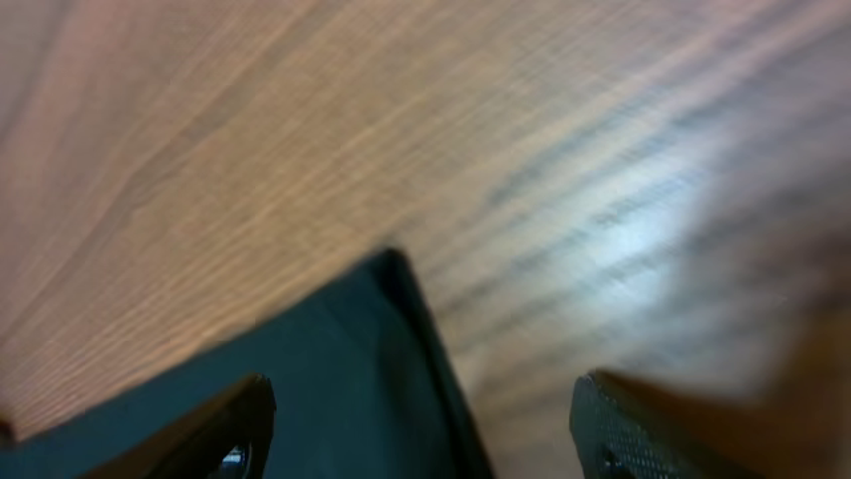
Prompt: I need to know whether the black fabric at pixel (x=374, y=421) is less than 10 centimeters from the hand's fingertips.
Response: Yes.

